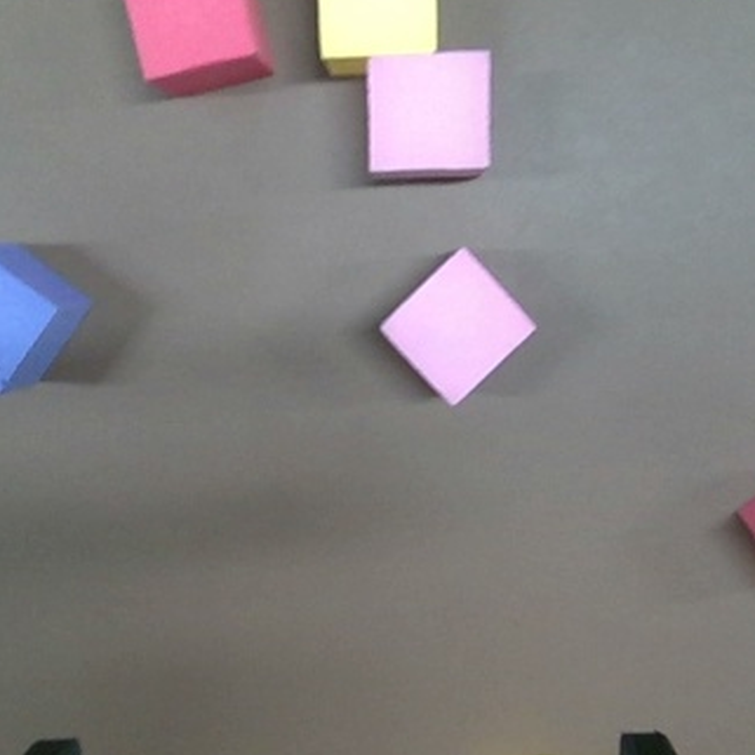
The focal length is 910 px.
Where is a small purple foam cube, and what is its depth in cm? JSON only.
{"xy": [426, 99], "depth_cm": 47.4}
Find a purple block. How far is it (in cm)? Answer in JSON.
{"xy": [459, 323], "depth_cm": 49.4}
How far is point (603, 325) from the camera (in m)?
0.552
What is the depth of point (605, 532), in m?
0.577
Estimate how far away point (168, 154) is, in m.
0.536
